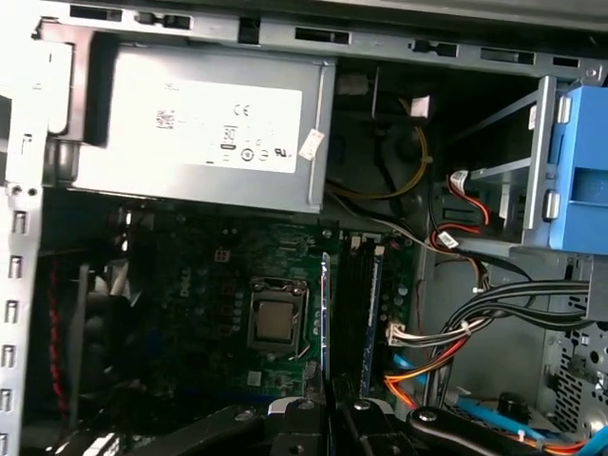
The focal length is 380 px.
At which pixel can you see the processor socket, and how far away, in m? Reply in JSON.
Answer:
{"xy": [276, 317], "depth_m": 0.334}

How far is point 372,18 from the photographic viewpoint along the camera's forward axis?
0.179 m

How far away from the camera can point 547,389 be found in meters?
0.357

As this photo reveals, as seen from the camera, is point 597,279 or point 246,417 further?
point 597,279

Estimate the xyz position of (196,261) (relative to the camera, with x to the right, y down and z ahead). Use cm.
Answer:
(-9.6, 2.6, 33.8)

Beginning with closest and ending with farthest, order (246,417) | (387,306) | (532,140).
1. (246,417)
2. (532,140)
3. (387,306)

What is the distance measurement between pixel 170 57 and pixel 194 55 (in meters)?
0.012

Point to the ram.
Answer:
(325, 317)

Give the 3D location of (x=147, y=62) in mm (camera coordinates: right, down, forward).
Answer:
(-80, -88, 193)

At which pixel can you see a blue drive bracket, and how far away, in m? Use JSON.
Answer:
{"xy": [585, 171], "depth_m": 0.185}

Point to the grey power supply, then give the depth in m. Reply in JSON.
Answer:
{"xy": [199, 127], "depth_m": 0.194}

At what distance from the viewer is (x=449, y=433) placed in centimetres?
9.8

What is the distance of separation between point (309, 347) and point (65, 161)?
239 mm

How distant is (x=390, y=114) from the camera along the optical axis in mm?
197

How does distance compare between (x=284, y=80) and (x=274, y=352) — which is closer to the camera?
(x=284, y=80)

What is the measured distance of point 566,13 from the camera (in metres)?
0.176

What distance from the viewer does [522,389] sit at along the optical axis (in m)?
0.362

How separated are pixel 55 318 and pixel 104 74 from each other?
0.129 meters

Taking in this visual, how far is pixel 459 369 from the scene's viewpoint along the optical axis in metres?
0.363

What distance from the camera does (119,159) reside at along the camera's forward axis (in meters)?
0.195

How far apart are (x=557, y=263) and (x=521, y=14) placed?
0.201 m
